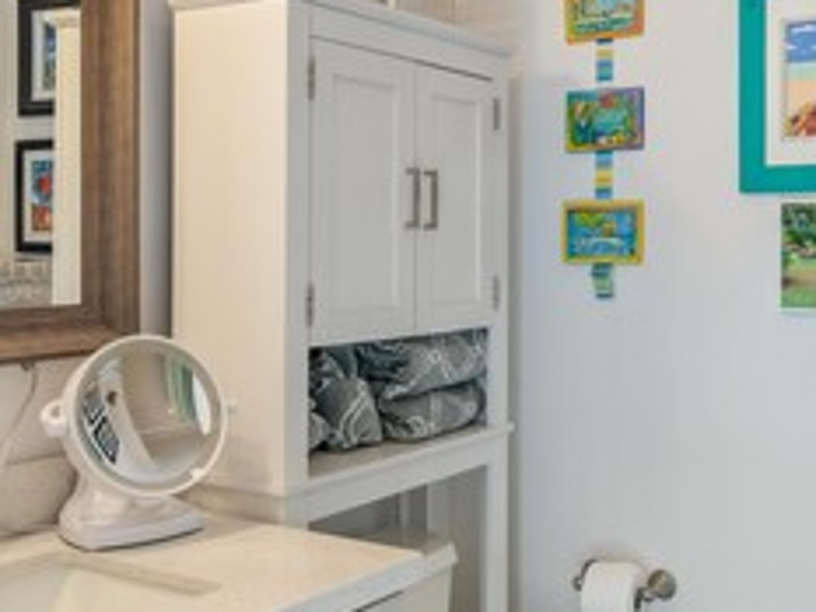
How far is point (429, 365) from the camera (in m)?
2.07
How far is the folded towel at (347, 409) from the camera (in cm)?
191.4
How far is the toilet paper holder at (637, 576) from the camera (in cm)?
220.7
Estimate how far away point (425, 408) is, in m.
2.08
